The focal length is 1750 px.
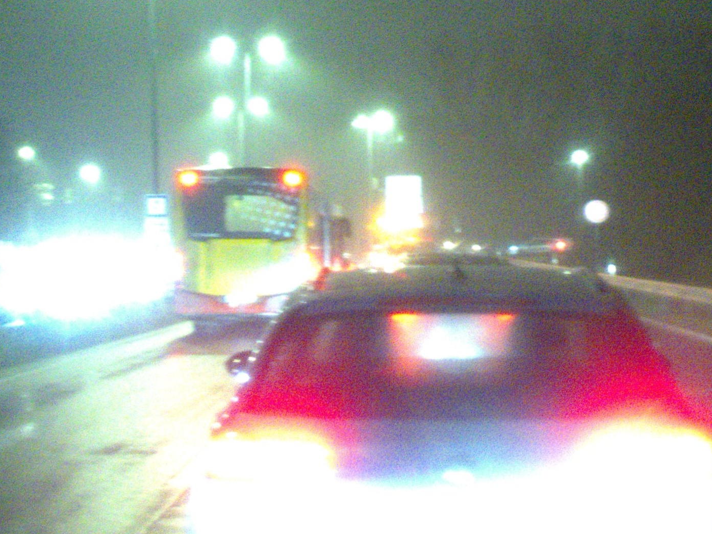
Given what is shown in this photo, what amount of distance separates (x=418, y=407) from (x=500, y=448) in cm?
26

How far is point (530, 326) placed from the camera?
538 cm

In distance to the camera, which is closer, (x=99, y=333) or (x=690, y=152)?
(x=99, y=333)

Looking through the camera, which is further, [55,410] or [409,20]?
[55,410]

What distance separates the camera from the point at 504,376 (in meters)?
5.20

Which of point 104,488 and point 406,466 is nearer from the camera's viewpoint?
point 406,466

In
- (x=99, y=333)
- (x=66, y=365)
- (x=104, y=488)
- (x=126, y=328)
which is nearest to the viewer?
(x=104, y=488)

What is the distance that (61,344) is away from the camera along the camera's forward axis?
28.4m

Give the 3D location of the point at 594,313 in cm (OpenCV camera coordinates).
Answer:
(75, 14, 544)

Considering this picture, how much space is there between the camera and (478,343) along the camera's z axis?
206 inches

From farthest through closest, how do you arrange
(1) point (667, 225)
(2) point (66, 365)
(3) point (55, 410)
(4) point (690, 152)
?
1. (1) point (667, 225)
2. (4) point (690, 152)
3. (2) point (66, 365)
4. (3) point (55, 410)

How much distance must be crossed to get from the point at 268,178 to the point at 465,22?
26.3 meters

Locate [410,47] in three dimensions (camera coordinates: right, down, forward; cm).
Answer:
(16, -64, 514)

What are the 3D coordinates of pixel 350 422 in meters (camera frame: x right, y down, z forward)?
(-0.02, 0.46, 5.17)

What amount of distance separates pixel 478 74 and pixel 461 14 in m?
0.21

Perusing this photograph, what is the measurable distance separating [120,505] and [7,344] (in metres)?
15.9

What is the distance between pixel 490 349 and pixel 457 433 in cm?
28

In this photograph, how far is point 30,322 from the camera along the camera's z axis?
95.7 ft

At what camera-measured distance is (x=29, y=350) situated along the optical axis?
26.0m

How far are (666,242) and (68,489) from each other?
6230 centimetres

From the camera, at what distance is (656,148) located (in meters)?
74.3

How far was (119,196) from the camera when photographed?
147 ft

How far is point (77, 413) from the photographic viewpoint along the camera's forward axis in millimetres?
16588
